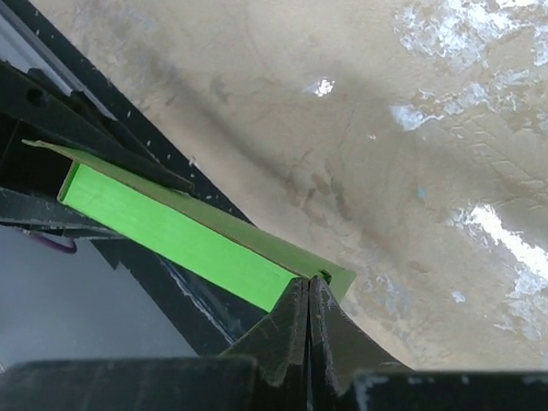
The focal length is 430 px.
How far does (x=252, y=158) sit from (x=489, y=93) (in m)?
0.179

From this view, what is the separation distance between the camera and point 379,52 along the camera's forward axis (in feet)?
0.885

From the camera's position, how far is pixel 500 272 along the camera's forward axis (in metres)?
0.242

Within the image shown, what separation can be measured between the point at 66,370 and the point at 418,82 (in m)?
0.261

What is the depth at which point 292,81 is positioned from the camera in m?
0.313

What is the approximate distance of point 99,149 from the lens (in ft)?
0.723

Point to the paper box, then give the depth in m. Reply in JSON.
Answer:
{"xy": [172, 231], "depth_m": 0.181}

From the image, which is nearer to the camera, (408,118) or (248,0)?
(408,118)

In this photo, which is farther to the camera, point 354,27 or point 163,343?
point 163,343

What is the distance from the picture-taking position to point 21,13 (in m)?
0.524

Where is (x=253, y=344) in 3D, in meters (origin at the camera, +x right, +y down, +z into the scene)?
(-0.004, 0.028, 0.085)

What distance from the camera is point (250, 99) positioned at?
0.339 meters

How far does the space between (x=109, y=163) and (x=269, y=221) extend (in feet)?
0.498

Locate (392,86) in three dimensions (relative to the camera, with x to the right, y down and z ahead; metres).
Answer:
(0.074, -0.074, 0.268)

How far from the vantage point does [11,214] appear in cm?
21.1

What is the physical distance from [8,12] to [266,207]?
1.387ft

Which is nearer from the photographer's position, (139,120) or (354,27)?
(354,27)

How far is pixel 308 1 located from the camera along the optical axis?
29.5 centimetres
